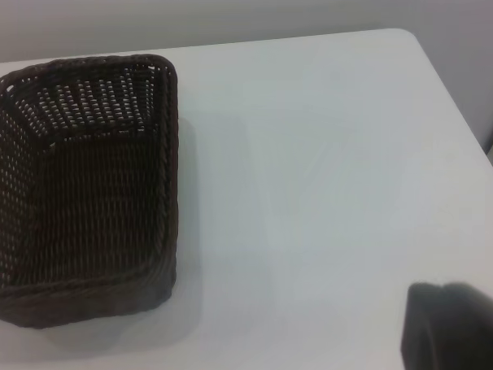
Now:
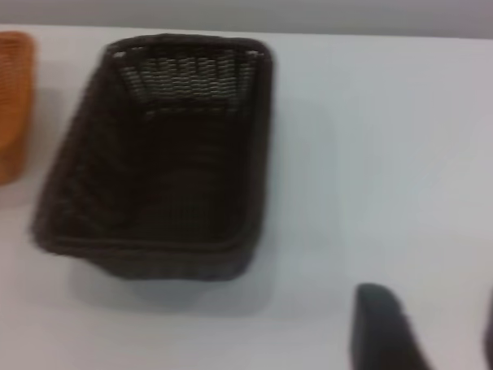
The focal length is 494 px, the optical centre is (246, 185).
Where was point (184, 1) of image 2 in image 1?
[80, 26]
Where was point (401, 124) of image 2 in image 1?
[313, 124]
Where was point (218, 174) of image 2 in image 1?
[132, 199]
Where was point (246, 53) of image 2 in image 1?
[145, 69]
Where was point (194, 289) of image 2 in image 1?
[117, 326]
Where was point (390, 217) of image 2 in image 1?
[312, 218]
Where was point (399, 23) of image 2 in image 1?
[301, 28]
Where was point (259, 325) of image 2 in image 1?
[190, 352]
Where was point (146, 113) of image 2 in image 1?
[48, 145]
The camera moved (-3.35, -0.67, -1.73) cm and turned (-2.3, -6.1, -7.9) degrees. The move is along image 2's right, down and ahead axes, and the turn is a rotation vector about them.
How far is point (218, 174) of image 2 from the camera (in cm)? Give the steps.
Match in image 1: (132, 199)
Lens distortion: small
Corrected for the turn = (132, 199) rotated by (2.3, 6.1, 7.9) degrees = (187, 167)
Disparity in x = 187 - 218 = -31 px
Pixels from centre = 187 - 246 = -59 px
Depth = (focal length * move right - pixels from centre * move ahead) / disparity = (494 * (-3.35) - (-59) * (-1.73)) / (-31) = (-1654.9 - 102.07) / (-31) = -1756.97 / (-31) = 56.7 cm
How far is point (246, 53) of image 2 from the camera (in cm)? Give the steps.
Match in image 1: (145, 69)
Lens distortion: small
Corrected for the turn = (145, 69) rotated by (2.3, 6.1, 7.9) degrees = (216, 41)
Disparity in x = 216 - 246 = -30 px
Pixels from centre = 216 - 246 = -30 px
Depth = (focal length * move right - pixels from centre * move ahead) / disparity = (494 * (-3.35) - (-30) * (-1.73)) / (-30) = (-1654.9 - 51.9) / (-30) = -1706.8 / (-30) = 56.9 cm
